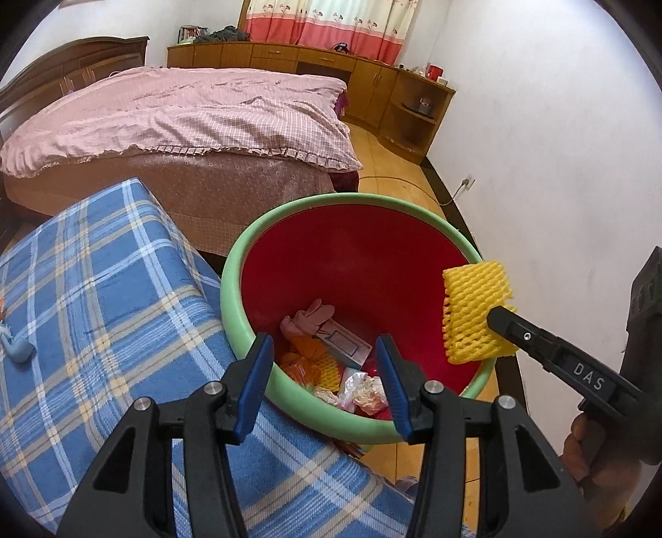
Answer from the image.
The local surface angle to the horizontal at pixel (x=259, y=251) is 82°.
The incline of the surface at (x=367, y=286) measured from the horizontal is 88°.
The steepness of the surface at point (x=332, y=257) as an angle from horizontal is 89°.
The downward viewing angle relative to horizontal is 46°.
